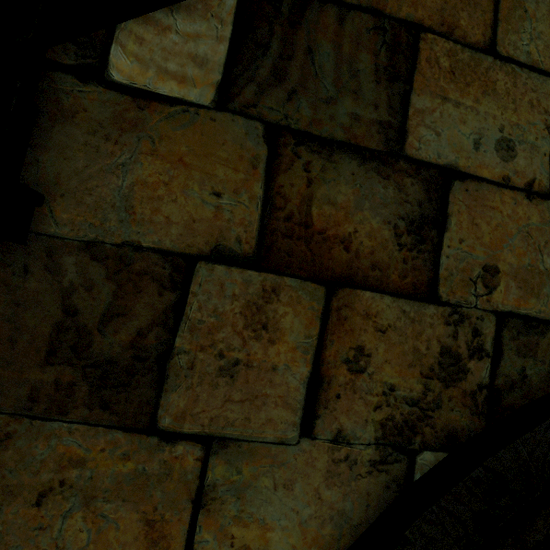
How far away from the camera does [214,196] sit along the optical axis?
1.24 meters

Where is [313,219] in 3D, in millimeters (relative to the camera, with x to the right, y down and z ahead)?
(173, -247, 1307)

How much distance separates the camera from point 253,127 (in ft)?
4.22

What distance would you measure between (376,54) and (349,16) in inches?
8.8

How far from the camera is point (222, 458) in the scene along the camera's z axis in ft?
3.89

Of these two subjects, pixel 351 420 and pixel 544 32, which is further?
pixel 544 32

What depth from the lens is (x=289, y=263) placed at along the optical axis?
1.28 metres

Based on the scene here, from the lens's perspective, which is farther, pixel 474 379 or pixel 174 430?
pixel 474 379

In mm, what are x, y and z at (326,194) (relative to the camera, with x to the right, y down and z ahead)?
(234, -363, 1325)

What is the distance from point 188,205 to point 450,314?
1.30 metres

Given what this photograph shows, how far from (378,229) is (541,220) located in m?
0.94

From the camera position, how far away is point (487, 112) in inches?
59.2

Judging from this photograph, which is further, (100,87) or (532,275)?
(532,275)

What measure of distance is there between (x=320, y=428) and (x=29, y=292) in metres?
1.25

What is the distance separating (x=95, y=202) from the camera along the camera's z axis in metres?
1.16

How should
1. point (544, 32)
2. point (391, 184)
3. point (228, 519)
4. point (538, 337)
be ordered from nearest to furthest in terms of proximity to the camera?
point (228, 519), point (391, 184), point (538, 337), point (544, 32)

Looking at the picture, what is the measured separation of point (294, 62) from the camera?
1336mm

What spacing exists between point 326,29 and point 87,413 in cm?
193

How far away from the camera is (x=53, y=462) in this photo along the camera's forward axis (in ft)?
3.56

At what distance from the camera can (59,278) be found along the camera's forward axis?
44.2 inches

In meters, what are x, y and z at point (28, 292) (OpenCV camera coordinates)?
(-0.91, 0.06, 1.10)

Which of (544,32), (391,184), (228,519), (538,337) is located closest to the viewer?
(228,519)

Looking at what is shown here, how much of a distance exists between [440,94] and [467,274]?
91cm
